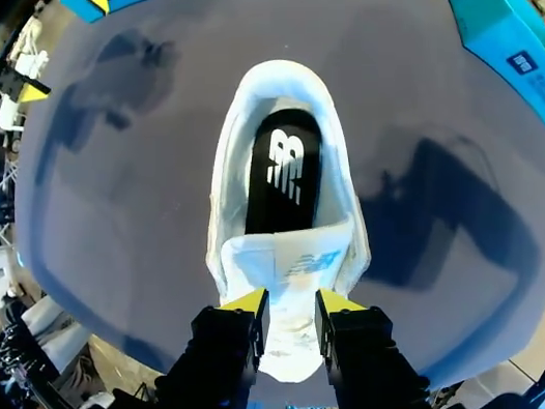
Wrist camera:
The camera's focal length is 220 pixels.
Operator: Not the pixel distance, the real one: how far is pixel (141, 364) from pixel (239, 44), in centimetres? Round it. Number only.
Robot: 51
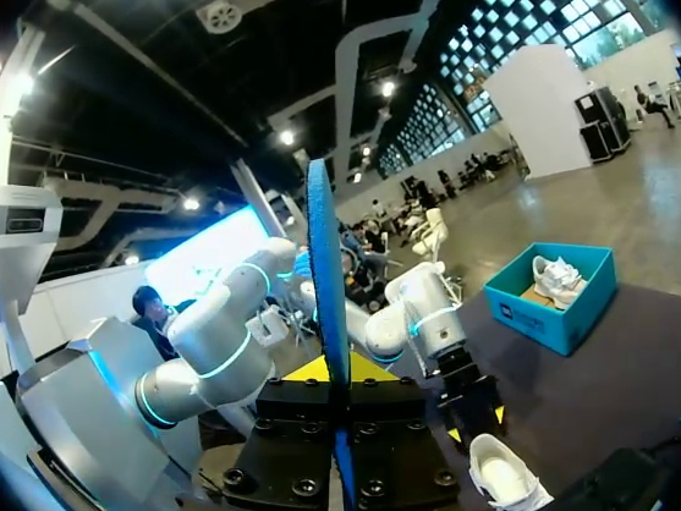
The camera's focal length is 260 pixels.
Operator: Not the pixel distance, the real one: how far is pixel (270, 125) from pixel (481, 76), in centimetres? Round it. Number only.
Robot: 538
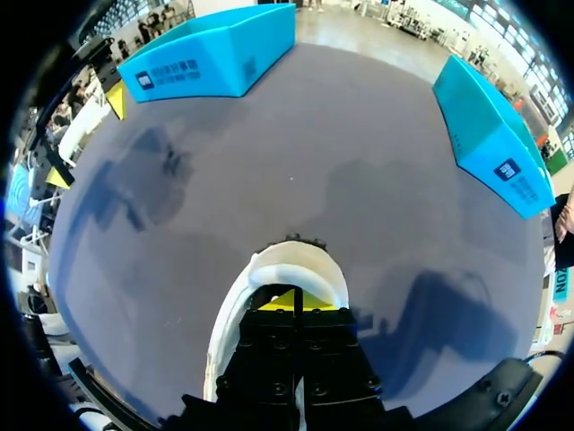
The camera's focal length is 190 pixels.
Operator: Not the pixel distance, the real one: how far is pixel (200, 158) from pixel (182, 344), in centimetres? Round it. Number only.
Robot: 25
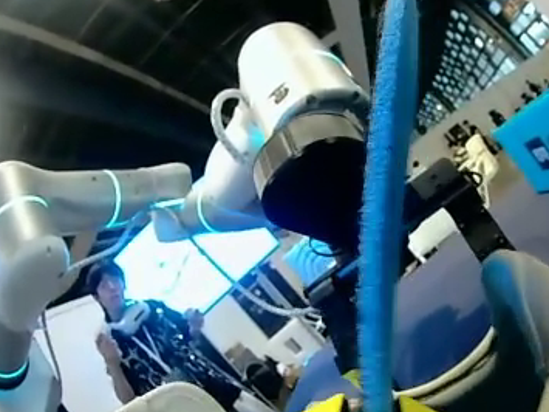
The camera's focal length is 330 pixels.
Operator: Not the pixel distance, the real one: how far is pixel (514, 312) from pixel (419, 360), in centimetres? Round it. Number only.
Robot: 30
